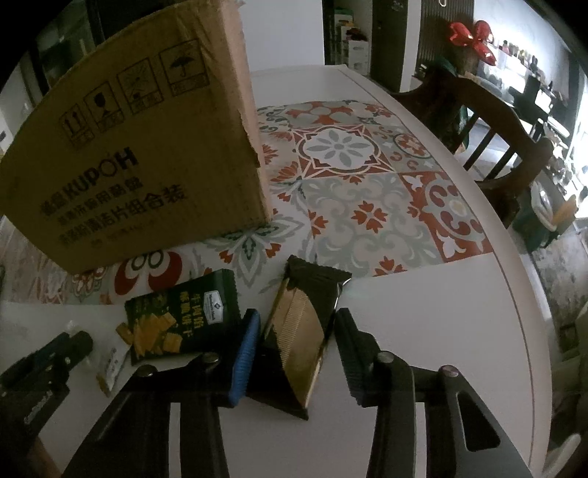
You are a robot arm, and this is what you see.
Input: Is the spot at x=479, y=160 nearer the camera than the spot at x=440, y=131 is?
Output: No.
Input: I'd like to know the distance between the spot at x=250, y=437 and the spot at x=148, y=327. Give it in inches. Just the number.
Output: 3.6
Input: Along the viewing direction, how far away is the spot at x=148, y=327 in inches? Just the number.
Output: 4.6
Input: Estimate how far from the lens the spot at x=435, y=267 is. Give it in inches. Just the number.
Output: 5.4
